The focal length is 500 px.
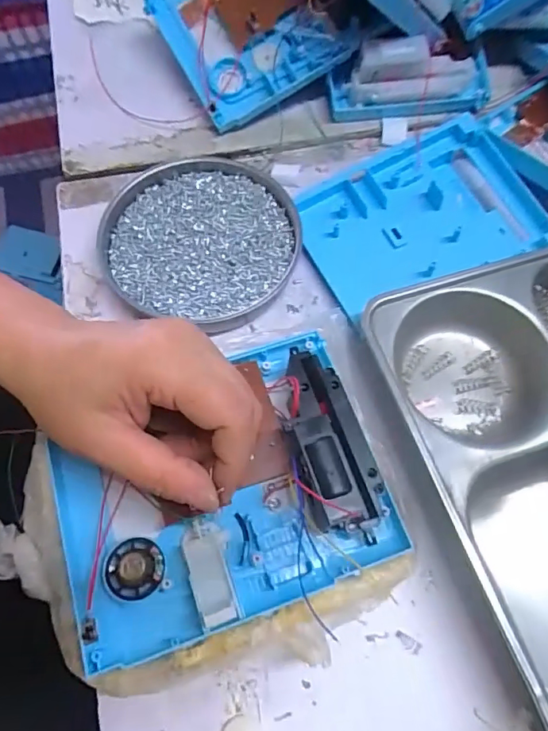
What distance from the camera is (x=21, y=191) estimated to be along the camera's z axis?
1.220 metres

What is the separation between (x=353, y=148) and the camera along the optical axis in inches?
15.95

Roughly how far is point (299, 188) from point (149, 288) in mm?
145

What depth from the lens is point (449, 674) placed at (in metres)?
0.266

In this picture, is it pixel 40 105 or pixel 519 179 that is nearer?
pixel 519 179

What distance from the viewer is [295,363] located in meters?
0.273

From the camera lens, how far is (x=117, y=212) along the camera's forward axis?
366 millimetres

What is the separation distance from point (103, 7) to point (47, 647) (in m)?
0.550

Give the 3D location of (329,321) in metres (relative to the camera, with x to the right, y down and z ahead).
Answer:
(0.034, -0.027, 0.310)

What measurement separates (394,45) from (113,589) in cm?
41.0

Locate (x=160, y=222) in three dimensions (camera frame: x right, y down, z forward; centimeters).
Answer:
(-8.3, -10.4, 36.1)

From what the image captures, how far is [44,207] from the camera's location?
1.244m

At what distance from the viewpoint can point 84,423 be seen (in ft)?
0.704

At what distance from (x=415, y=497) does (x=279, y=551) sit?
8.8cm

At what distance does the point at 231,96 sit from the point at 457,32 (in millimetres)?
186

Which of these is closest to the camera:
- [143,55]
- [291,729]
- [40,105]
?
[291,729]

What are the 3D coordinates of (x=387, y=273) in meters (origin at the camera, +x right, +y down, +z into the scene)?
(0.081, -0.065, 0.352)

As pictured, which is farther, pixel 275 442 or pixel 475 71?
pixel 475 71

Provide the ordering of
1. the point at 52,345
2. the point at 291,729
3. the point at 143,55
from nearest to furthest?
the point at 52,345 < the point at 291,729 < the point at 143,55

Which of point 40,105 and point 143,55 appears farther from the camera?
point 40,105

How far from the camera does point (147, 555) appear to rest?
0.807 ft

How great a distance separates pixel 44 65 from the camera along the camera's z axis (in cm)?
98.7

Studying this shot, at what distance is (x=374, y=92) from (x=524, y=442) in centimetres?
28.6
